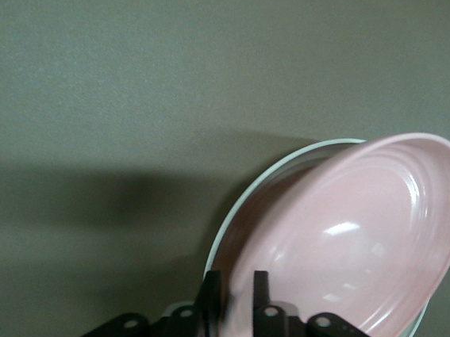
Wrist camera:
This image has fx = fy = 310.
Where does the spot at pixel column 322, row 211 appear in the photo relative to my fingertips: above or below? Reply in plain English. In the photo, the spot at pixel column 322, row 211 is above the fingertips.
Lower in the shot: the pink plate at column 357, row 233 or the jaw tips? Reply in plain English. In the shot, the jaw tips appear lower than the pink plate at column 357, row 233.
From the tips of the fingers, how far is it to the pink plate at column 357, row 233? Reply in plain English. The distance separating the pink plate at column 357, row 233 from the fingertips is 0.087m.
